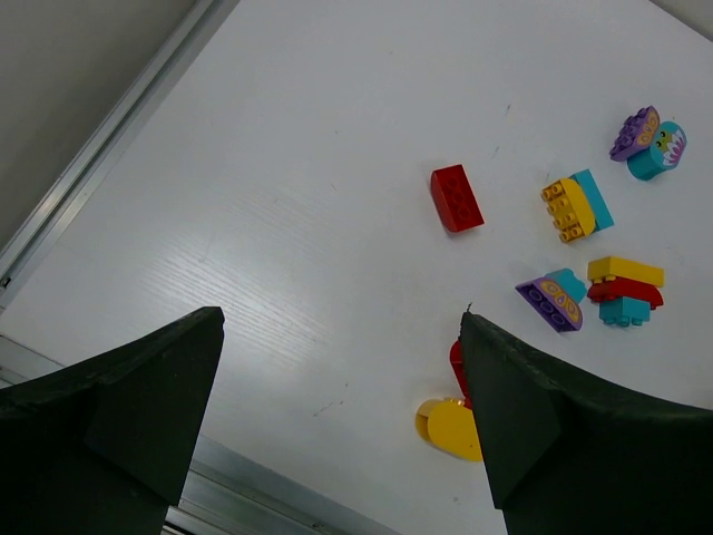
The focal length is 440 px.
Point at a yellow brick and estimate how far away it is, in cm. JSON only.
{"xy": [607, 268], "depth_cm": 43.1}
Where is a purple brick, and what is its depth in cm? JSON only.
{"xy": [637, 133], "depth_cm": 47.1}
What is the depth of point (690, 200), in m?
0.506
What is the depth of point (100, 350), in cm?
34.9
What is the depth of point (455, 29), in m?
0.483
